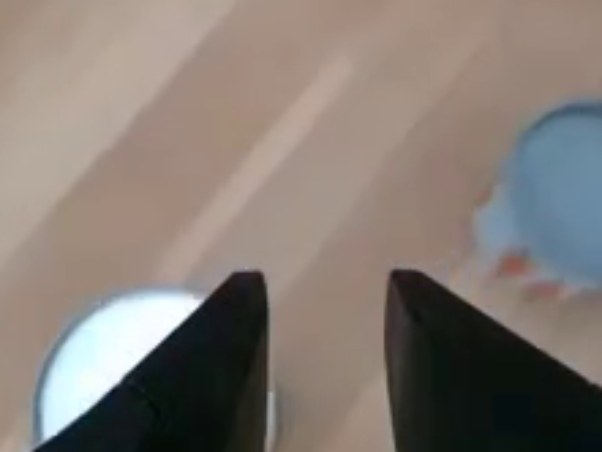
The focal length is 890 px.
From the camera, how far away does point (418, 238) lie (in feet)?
1.172

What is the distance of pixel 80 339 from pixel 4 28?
188 mm

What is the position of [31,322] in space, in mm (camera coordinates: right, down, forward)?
(-108, 38, 348)

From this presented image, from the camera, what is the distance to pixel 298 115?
36.9 cm

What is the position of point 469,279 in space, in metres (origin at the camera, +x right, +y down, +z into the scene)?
(0.065, 0.020, 0.354)

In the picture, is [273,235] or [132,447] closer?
[132,447]

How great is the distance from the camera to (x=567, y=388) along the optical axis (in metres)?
0.077

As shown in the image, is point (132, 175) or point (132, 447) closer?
point (132, 447)

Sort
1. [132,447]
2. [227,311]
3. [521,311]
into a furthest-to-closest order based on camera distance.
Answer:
1. [521,311]
2. [227,311]
3. [132,447]

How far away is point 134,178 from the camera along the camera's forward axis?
1.188ft

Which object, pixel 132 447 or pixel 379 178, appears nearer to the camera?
pixel 132 447

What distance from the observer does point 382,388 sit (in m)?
0.344

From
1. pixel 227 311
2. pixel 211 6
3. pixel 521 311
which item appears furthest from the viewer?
pixel 211 6

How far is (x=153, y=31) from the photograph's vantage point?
377mm

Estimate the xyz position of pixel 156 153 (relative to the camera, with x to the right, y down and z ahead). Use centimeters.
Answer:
(-6.1, -3.0, 36.4)

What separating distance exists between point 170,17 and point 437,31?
0.380 feet

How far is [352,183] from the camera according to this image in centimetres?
36.2

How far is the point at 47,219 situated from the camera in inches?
14.10

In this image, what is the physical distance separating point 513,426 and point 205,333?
0.100 ft

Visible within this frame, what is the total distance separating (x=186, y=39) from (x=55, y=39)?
5.8 cm

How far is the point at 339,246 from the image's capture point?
14.02 inches

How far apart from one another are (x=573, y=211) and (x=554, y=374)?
0.782 feet
